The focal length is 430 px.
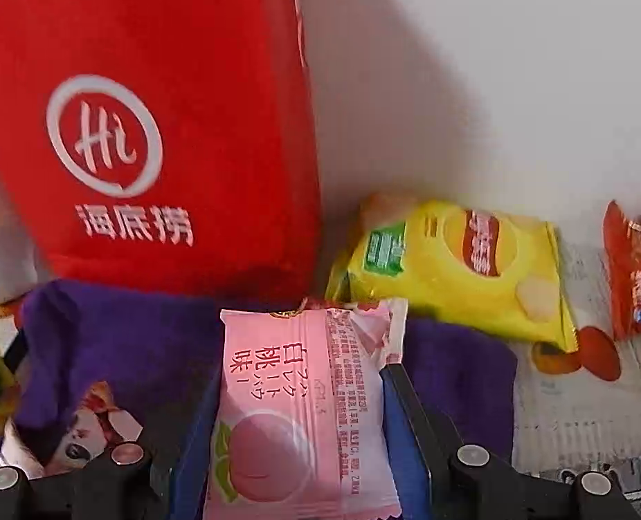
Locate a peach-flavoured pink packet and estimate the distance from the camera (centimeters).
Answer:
(300,417), 10.1 centimeters

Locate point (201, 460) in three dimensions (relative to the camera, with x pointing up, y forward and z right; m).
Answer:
(-0.045, 0.085, -0.026)

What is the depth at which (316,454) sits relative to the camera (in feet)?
0.316

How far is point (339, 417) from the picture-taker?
0.102 m

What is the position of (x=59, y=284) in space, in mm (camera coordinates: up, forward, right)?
(-19, 300, -211)

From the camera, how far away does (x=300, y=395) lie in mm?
104

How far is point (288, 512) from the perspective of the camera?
91 mm

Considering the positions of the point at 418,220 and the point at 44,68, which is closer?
the point at 44,68

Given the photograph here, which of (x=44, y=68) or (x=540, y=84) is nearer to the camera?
(x=44, y=68)

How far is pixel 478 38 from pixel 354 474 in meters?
0.283

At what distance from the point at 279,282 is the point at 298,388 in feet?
0.592

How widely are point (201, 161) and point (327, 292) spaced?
130 mm

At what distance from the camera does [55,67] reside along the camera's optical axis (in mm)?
188

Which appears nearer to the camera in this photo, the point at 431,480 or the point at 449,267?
the point at 431,480

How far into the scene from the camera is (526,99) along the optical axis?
283mm

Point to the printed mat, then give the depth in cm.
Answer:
(638, 395), 24.7 cm

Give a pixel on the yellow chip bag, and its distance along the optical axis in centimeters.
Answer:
(459, 272), 29.0 centimeters

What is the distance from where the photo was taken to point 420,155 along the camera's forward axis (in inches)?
13.04

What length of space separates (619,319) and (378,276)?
0.211 m

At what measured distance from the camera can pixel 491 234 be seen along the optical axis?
0.309m
